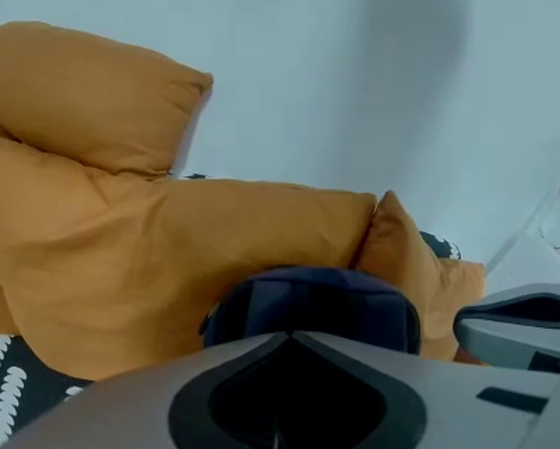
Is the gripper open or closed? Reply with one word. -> Open
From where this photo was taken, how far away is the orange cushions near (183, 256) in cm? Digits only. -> 18.7
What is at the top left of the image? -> It is an orange cushion or pillow.
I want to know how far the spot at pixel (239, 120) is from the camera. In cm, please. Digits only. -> 30.4
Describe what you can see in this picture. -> Several plump, soft items with plain fabric covers are piled against a pale wall, with a dark fabric patterned in white partly visible beneath them. A dark blue, rounded object sits in front of them. Grey and black parts of the gripper fill the bottom of the view.
